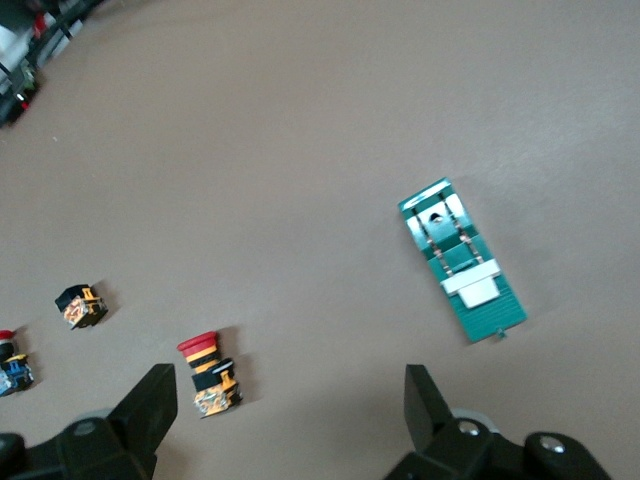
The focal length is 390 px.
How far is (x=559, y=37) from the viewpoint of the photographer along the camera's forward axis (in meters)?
0.294

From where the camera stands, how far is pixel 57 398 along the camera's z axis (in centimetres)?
47.6

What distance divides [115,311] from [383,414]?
0.323 metres

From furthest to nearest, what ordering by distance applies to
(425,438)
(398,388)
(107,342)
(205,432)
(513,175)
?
(107,342) > (205,432) > (398,388) > (513,175) > (425,438)

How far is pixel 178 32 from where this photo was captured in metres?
0.434

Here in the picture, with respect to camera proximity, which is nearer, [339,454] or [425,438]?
[425,438]

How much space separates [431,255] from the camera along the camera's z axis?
0.286 metres

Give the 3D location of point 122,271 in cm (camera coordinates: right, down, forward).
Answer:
(-23.2, 3.1, 44.7)

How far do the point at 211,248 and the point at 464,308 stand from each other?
9.97 inches

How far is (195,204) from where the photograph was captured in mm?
413

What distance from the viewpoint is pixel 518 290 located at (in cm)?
29.5

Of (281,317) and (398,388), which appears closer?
(398,388)

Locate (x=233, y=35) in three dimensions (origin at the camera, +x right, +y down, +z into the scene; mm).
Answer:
(-94, -220, 406)

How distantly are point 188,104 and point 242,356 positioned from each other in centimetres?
27.6

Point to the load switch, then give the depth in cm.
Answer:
(462, 262), 28.0 cm

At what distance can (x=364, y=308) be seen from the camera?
339 mm

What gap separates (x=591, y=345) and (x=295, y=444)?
0.847 ft

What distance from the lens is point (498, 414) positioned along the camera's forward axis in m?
0.295
